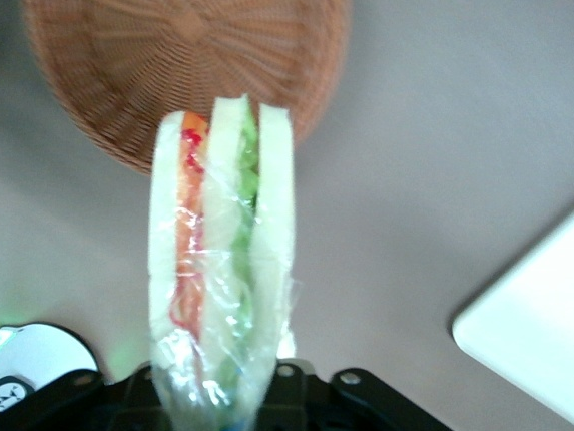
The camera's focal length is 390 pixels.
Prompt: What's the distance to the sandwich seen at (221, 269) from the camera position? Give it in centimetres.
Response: 10.5 cm

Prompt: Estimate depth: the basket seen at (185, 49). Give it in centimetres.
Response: 39.2 cm

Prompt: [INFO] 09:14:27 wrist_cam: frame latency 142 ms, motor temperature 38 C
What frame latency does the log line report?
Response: 142 ms

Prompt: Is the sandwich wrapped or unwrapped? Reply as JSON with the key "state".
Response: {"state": "wrapped"}

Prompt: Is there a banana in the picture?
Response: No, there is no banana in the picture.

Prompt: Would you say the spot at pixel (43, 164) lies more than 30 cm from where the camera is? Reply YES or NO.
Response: YES

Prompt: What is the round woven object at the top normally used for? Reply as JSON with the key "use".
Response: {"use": "holding or serving items such as food"}

